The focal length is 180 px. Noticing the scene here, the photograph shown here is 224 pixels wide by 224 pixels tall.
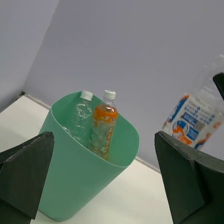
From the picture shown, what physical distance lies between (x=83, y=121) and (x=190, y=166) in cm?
38.9

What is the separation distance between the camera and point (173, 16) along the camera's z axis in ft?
2.017

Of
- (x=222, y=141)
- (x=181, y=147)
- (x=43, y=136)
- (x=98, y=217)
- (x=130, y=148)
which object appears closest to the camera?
(x=181, y=147)

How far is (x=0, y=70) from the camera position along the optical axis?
513 millimetres

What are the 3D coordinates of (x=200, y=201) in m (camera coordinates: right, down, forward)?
(0.037, 0.037, 0.075)

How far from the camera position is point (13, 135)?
0.576m

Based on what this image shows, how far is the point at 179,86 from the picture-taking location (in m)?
0.727

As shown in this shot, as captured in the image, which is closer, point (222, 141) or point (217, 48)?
point (217, 48)

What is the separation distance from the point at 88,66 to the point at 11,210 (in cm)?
67.4

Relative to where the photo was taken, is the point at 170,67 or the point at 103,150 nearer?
the point at 103,150

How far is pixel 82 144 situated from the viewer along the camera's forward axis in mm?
463

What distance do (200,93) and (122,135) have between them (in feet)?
0.925

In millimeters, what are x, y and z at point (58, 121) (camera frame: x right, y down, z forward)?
(-132, 22, 446)

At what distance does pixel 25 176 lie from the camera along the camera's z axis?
0.101 metres

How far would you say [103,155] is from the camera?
0.494m

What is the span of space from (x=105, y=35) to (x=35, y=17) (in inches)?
9.45

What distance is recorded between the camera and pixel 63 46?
0.694 metres
